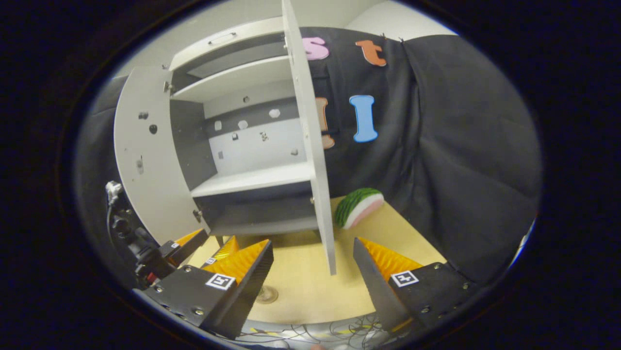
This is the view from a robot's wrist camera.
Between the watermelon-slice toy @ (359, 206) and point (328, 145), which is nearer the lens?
the watermelon-slice toy @ (359, 206)
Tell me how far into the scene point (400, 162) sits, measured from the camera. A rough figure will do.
836 mm
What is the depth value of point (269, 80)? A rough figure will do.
548 mm
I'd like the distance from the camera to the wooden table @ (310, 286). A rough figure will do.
393 mm
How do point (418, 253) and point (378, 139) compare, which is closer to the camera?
point (418, 253)
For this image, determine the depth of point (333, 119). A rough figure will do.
707 mm
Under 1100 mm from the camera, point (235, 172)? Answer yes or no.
yes
